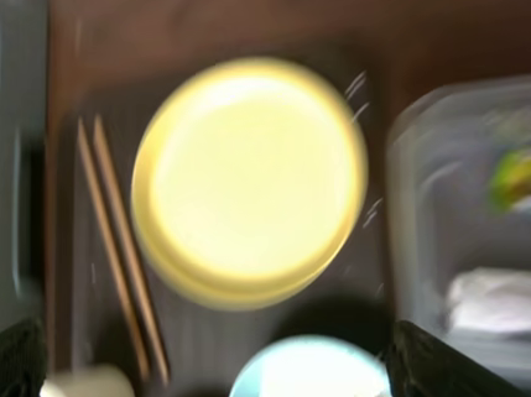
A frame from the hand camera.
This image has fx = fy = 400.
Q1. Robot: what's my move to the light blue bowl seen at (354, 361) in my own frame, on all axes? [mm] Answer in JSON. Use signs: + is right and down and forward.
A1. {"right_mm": 99, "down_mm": 143, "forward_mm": 139}

